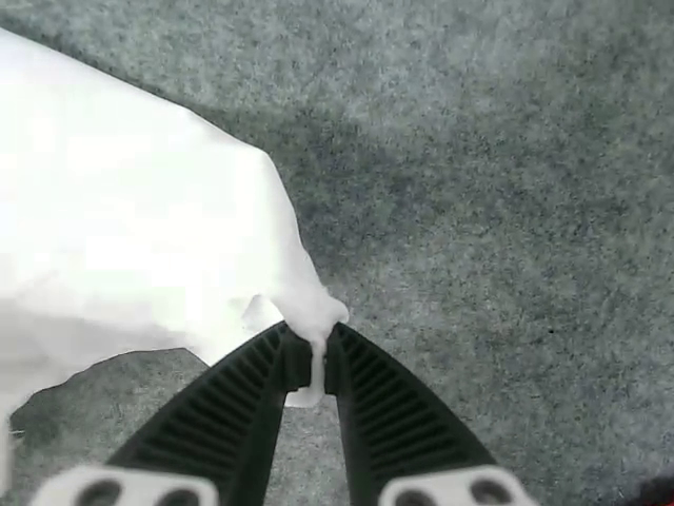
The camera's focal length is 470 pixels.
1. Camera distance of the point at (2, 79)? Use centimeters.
14.8 centimetres.
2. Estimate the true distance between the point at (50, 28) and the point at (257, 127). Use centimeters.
7.5 centimetres.
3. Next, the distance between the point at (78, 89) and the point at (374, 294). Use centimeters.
12.4 centimetres.
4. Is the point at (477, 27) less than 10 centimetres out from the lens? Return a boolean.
False
